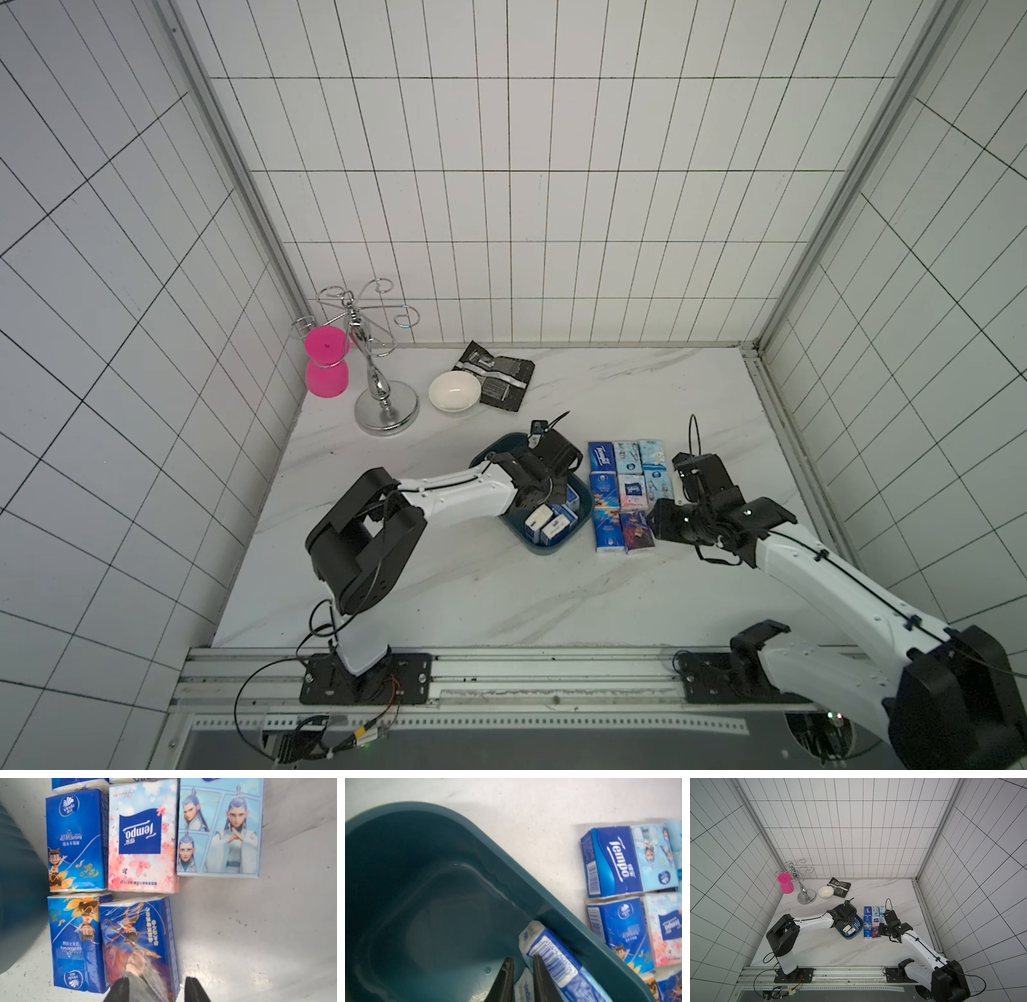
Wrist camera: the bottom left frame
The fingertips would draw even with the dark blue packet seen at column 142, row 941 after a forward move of 1.5 in.
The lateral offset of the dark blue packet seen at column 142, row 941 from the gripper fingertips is 0.4 in left.
